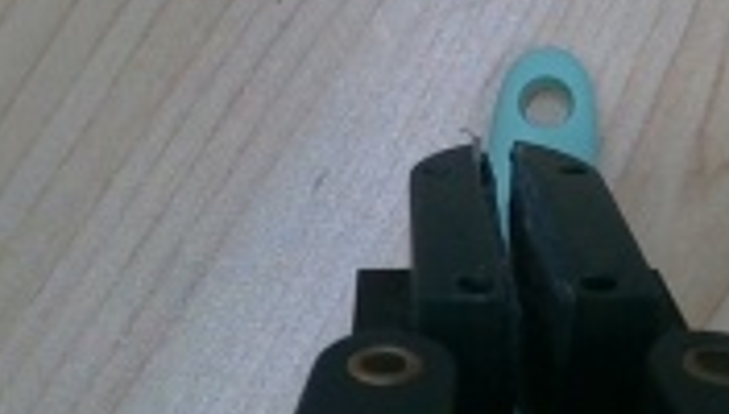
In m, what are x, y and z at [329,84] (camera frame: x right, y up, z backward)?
(-0.005, 0.019, -0.141)

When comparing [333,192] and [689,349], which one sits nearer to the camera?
[689,349]

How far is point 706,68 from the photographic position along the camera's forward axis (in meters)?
0.132

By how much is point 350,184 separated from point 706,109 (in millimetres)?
55

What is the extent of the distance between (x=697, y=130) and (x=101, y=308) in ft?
0.312

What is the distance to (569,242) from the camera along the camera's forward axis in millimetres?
84

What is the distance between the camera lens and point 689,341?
0.073 m

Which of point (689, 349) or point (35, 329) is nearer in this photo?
point (689, 349)

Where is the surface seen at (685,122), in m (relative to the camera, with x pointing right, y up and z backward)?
(0.048, 0.013, -0.132)

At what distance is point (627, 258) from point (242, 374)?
7.4cm

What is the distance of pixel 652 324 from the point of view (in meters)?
0.076

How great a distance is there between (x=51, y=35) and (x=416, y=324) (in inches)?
3.85

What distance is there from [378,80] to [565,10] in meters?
0.031

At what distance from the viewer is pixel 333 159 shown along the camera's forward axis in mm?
140

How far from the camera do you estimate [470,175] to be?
10.0 centimetres

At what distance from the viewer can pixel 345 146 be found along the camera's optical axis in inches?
5.49

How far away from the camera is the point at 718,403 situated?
6.5 cm

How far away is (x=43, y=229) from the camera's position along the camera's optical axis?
14.5 cm

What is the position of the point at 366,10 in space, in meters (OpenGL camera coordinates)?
(0.001, 0.031, -0.141)

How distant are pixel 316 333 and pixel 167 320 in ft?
0.077
